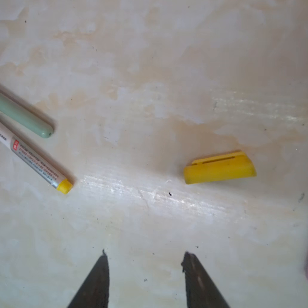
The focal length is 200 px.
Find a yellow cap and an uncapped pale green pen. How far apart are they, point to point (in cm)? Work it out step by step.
Yellow cap: pixel (219, 166), depth ~ 12.2 cm
Uncapped pale green pen: pixel (2, 105), depth ~ 14.8 cm
Difference across the image ~ 15.7 cm
Depth difference = 14.8 - 12.2 = 2.6 cm
Total distance = sqrt(difference across the image**2 + depth difference**2) = sqrt(15.7**2 + 2.6**2) = 15.9 cm
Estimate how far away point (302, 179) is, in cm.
12.2
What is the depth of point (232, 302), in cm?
15.3
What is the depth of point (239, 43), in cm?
11.3
